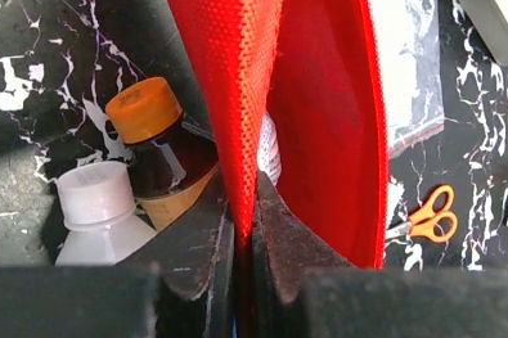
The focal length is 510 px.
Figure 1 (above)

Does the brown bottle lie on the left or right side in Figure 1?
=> Left
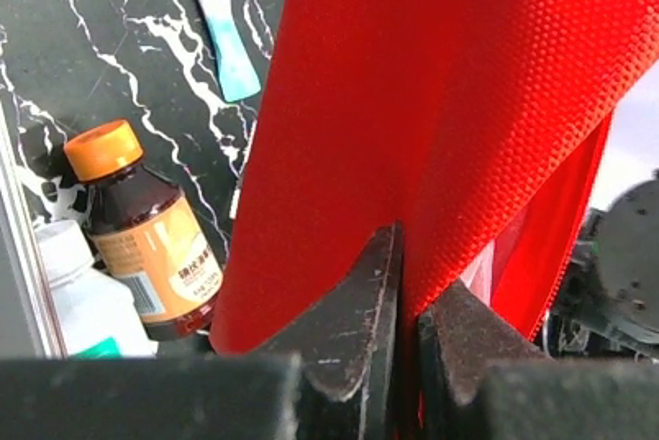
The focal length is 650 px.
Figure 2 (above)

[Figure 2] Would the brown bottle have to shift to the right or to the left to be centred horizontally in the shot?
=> Right
